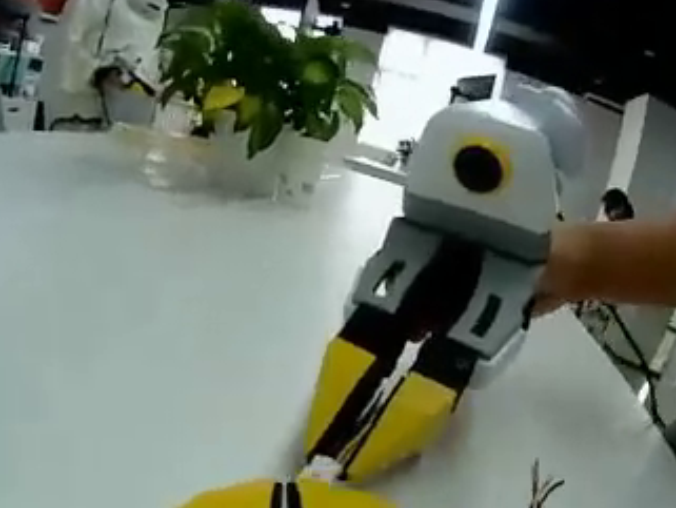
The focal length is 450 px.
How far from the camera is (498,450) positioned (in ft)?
0.709

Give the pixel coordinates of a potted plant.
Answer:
(253, 76)

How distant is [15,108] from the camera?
2.337m

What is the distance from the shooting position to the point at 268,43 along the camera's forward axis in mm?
613

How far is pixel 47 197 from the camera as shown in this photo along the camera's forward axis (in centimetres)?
42.1

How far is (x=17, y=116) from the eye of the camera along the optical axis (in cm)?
230.0

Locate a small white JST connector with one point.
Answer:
(314,471)

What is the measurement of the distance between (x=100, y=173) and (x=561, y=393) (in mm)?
651

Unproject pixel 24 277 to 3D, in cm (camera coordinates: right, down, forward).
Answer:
(-20.5, 1.3, 23.9)

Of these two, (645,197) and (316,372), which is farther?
(645,197)

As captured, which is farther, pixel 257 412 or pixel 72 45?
pixel 72 45

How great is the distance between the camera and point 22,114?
91.97 inches

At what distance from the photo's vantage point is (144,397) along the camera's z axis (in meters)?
0.177

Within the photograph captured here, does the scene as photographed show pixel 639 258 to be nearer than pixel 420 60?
Yes

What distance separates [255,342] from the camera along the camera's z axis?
0.259 meters

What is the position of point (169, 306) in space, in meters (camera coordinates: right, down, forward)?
(-0.107, 0.033, 0.269)

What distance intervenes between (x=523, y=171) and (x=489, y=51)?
5.815 meters

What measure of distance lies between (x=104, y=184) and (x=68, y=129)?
873mm

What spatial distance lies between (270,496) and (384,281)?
4.96 inches
